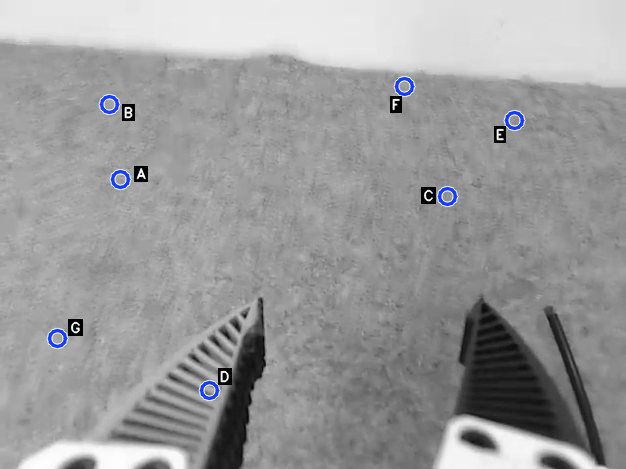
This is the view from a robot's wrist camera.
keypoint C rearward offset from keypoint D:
17 centimeters
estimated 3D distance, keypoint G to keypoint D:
15 centimeters
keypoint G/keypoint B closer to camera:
Keypoint G
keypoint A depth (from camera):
26 centimeters
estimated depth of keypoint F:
31 centimeters
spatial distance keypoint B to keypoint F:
20 centimeters
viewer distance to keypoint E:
30 centimeters
